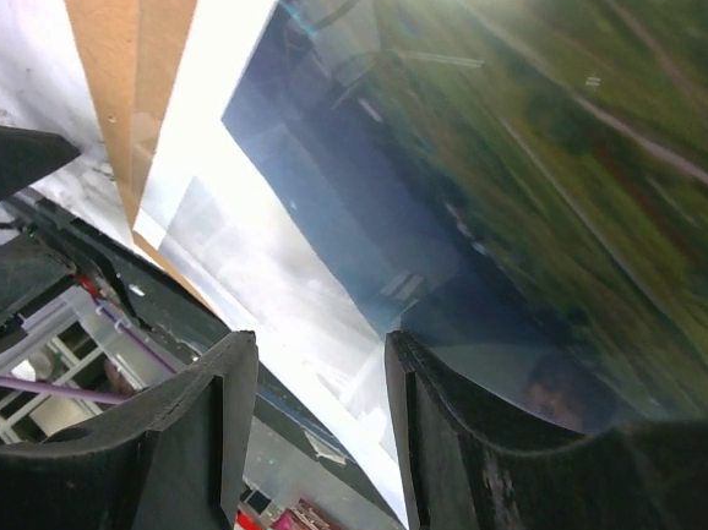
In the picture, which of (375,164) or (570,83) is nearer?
(570,83)

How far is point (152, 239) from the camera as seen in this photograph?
0.241 m

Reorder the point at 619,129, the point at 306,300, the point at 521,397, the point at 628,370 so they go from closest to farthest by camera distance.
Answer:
the point at 619,129 → the point at 628,370 → the point at 521,397 → the point at 306,300

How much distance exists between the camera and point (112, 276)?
0.373m

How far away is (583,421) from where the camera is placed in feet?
0.387

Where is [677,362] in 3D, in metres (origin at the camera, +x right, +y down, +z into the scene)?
(0.060, 0.018, 0.090)

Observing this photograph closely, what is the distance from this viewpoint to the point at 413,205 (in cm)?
10.6

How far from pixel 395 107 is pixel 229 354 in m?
0.068

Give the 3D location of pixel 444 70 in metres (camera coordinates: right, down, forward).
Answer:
(0.015, -0.032, 0.081)

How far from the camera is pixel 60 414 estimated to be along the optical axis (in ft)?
8.392

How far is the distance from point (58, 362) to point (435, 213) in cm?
285.8

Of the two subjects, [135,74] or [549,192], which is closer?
[549,192]

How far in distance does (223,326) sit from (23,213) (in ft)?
0.913

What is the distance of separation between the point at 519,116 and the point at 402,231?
0.043 m

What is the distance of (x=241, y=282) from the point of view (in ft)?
0.659

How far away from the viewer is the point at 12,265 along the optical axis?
17.4cm

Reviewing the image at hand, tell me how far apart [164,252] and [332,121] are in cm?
16.6

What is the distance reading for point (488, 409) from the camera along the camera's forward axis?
8.2 cm

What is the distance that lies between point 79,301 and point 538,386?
62.8 centimetres

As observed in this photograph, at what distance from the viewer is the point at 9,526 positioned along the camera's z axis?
0.042 metres

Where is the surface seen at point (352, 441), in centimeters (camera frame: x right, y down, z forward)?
(-0.1, 9.2, 24.8)

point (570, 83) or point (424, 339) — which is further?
point (424, 339)

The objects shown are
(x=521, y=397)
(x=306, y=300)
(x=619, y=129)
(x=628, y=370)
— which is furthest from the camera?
(x=306, y=300)
